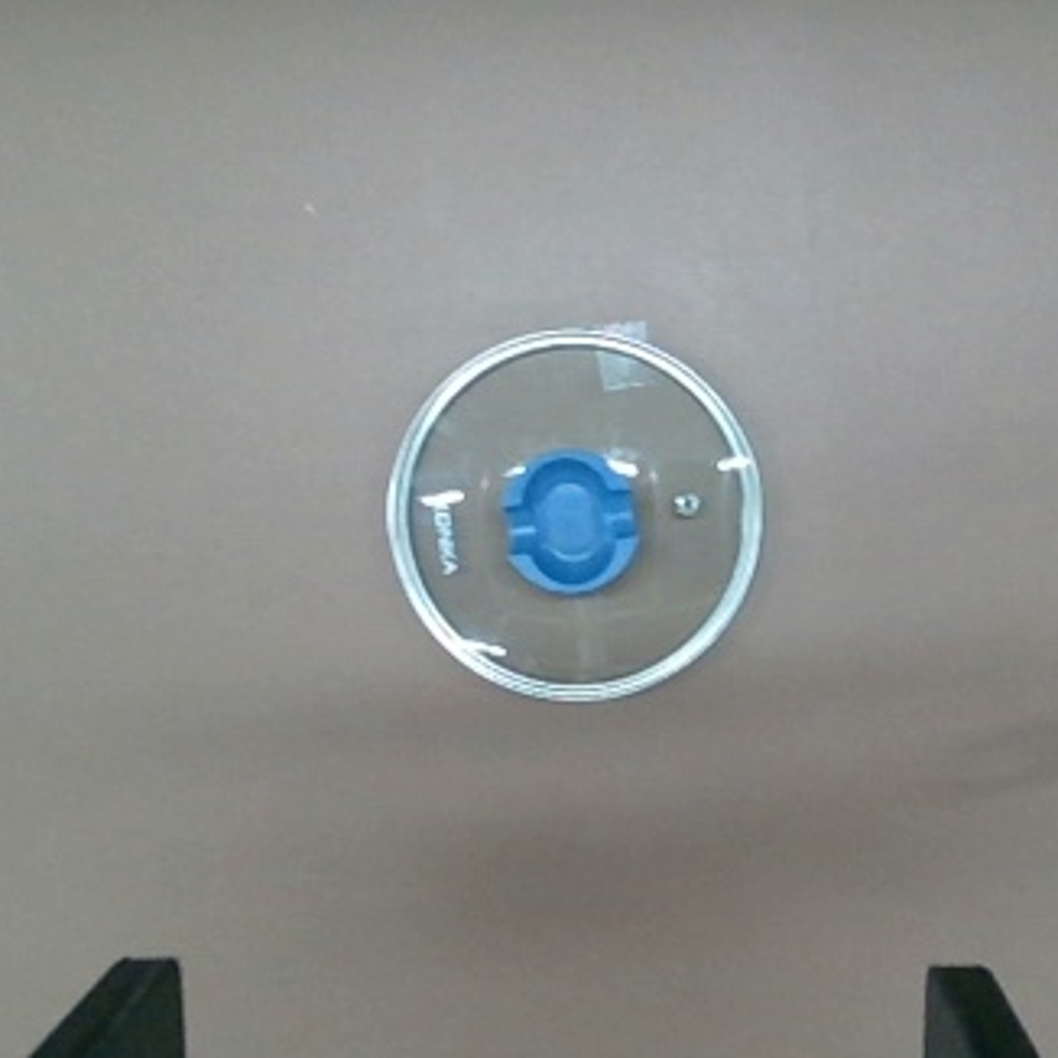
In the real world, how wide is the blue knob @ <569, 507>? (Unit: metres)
From the image, the width of the blue knob @ <569, 507> is estimated at 0.054m.
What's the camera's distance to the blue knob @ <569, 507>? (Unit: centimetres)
The depth of the blue knob @ <569, 507> is 53.5cm.
